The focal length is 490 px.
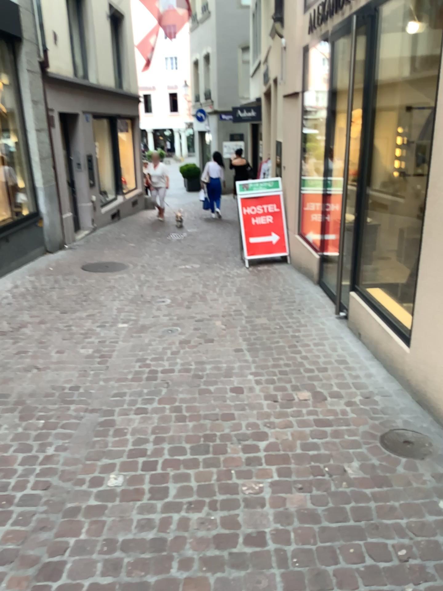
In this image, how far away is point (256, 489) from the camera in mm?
2256

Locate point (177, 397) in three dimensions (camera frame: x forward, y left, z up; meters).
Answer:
(3.19, 0.28, -0.71)

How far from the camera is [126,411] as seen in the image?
120 inches

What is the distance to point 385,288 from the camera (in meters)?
3.75

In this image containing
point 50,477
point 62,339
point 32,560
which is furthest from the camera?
point 62,339

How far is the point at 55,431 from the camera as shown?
2.82 m

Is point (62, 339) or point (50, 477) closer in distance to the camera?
point (50, 477)

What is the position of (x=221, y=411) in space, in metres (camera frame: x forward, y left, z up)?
(2.99, -0.01, -0.75)

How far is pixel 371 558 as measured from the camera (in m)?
1.85

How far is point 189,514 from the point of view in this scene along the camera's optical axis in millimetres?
2119

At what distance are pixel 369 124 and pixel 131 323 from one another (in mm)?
2729

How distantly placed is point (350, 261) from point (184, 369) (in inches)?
75.5

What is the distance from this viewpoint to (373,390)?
3174mm

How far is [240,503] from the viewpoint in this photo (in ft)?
7.13

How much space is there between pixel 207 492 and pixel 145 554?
16.8 inches

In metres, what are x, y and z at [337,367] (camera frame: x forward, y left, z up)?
(3.53, -0.84, -0.57)

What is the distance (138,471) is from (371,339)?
2.08 meters

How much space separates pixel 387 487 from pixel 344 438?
1.41 ft

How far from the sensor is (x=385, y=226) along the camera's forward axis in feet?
12.9

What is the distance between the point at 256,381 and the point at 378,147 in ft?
7.04

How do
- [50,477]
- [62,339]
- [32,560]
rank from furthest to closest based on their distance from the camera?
1. [62,339]
2. [50,477]
3. [32,560]

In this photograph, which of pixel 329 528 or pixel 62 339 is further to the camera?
pixel 62 339
